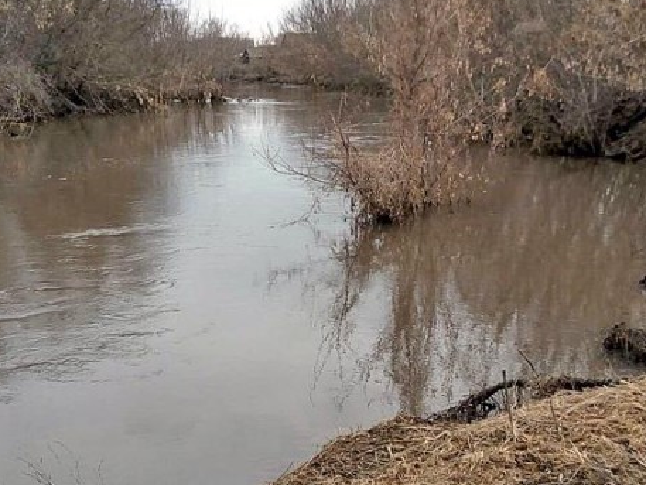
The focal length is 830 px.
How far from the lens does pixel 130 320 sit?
7594mm

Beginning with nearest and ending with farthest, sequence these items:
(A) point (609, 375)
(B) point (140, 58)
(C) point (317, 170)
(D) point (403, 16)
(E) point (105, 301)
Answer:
(A) point (609, 375) < (E) point (105, 301) < (D) point (403, 16) < (C) point (317, 170) < (B) point (140, 58)

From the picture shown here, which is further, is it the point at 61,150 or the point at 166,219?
the point at 61,150

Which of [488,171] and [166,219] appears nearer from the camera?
[166,219]

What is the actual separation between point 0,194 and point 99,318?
723 cm

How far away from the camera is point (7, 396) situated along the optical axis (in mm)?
5956

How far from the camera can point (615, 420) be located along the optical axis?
417cm

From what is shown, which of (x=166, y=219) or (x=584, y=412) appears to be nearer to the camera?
(x=584, y=412)

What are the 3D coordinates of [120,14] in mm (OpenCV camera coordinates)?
(-7527, -8469, 30585)

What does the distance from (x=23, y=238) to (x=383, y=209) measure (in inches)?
189

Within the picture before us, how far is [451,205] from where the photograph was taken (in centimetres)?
1245

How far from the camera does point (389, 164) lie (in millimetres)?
11310

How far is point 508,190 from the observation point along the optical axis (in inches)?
567

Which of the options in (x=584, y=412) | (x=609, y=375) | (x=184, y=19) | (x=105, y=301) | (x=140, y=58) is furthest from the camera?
(x=184, y=19)

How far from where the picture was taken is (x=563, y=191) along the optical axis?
14.6 metres

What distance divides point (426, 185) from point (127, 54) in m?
22.2

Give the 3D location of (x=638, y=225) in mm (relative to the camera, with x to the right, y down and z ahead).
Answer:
(4428, -238, 11839)

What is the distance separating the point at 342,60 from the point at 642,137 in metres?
24.7

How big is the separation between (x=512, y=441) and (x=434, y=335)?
11.1 ft

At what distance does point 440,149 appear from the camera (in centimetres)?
1180

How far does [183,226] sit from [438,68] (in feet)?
13.5

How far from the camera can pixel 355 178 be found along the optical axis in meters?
11.3

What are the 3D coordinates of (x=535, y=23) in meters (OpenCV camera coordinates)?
(4.69, -4.85, 18.58)
